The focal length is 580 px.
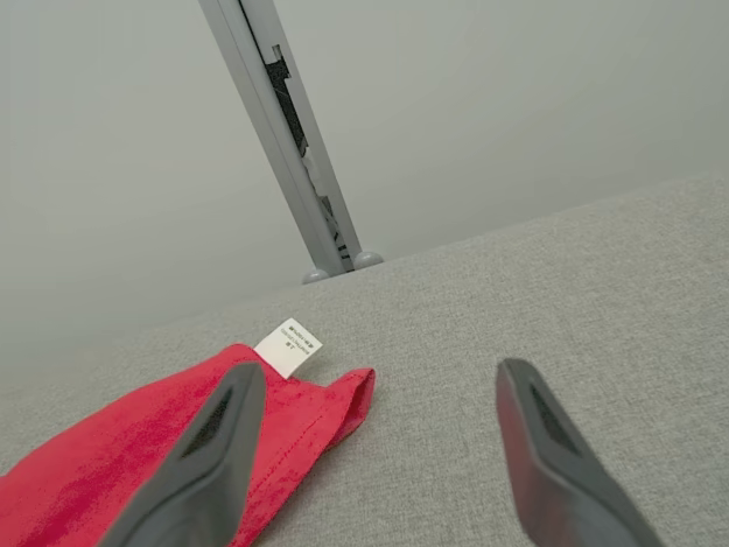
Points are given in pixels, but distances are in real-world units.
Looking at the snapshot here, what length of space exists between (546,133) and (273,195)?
330 millimetres

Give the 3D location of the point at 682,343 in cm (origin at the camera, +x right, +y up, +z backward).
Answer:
(15.1, -3.3, -26.8)

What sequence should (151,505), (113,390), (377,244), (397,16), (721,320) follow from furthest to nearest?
(377,244)
(397,16)
(113,390)
(721,320)
(151,505)

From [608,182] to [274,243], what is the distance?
1.376 ft

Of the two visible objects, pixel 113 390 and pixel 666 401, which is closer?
pixel 666 401

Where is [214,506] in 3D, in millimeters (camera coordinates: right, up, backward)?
(-21, -32, -77)

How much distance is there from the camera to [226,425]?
0.281 feet

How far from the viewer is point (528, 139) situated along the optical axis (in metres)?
0.685

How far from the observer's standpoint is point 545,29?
63.0 centimetres

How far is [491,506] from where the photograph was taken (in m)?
0.219

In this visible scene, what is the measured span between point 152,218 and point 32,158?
0.145 meters

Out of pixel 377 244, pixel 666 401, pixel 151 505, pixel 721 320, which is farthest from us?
pixel 377 244

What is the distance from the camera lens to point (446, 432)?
0.854 ft

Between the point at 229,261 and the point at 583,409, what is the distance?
0.575 metres

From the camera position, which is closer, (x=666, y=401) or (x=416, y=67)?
(x=666, y=401)

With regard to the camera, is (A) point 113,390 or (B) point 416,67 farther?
(B) point 416,67

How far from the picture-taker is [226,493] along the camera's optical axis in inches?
3.12

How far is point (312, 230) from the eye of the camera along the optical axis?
29.04 inches

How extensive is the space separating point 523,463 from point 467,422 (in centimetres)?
17.9

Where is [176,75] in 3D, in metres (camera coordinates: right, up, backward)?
(-0.204, 0.213, -0.645)

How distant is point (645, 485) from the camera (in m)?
0.207

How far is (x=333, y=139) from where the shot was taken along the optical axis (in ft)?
2.251

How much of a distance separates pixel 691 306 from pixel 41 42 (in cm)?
65.9
